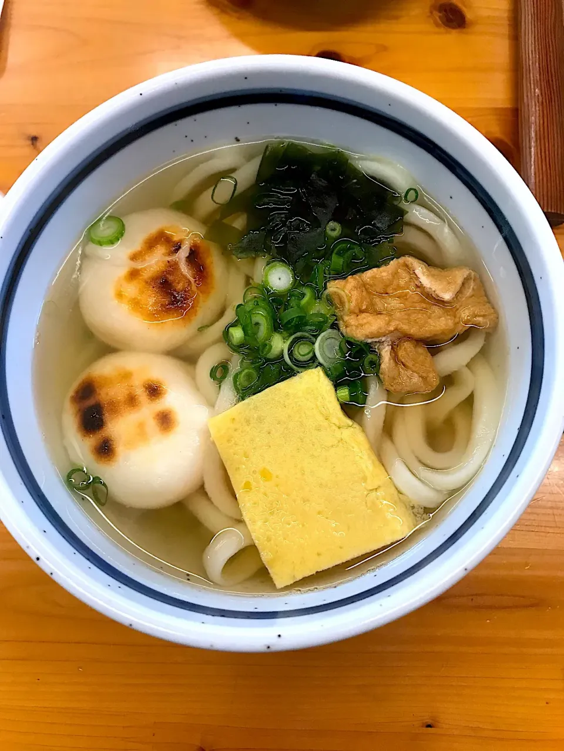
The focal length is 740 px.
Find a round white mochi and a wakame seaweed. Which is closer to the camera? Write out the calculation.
Round white mochi: pixel (137, 427), depth ≈ 23.4 cm
Wakame seaweed: pixel (313, 206), depth ≈ 25.8 cm
Compare the depths: 23.4 < 25.8
Closer: round white mochi
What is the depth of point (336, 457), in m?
0.229
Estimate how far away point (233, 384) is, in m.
0.248
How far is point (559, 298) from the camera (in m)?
0.197
